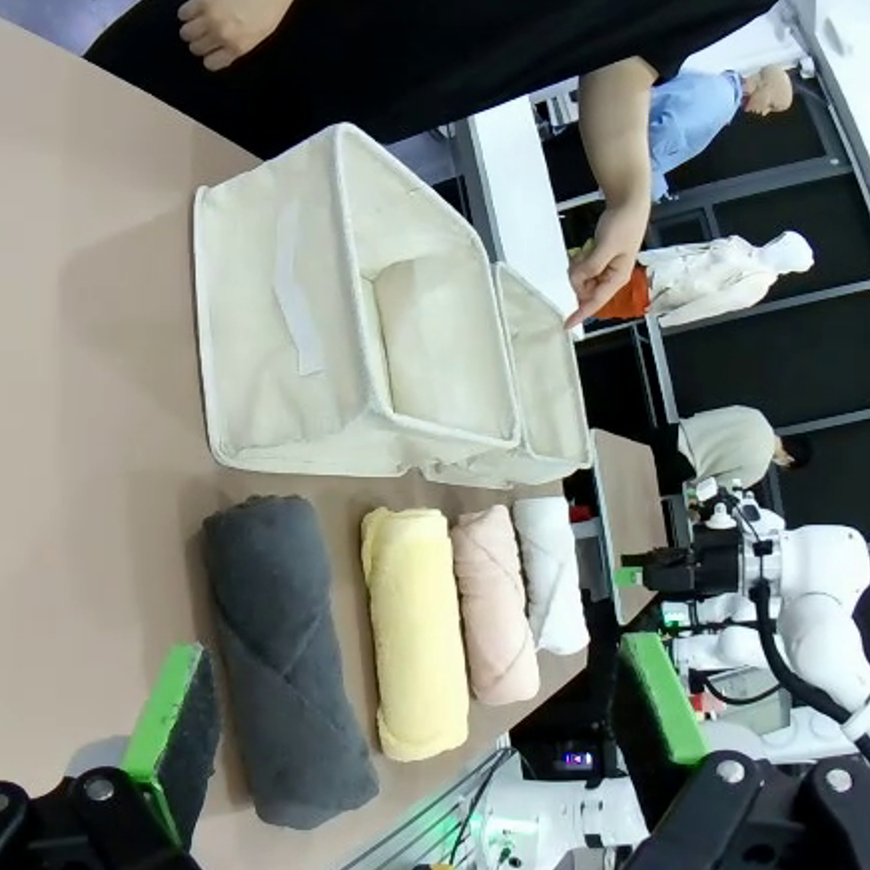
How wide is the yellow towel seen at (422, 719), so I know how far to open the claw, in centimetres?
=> Around 7.5 centimetres across.
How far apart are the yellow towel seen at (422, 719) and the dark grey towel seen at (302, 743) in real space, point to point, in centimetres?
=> Just about 17.9 centimetres.
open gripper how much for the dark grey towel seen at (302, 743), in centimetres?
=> I'd put it at 7.3 centimetres.
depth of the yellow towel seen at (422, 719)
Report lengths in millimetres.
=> Around 566 millimetres.
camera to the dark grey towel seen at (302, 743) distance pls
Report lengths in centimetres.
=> Maybe 40.9 centimetres.
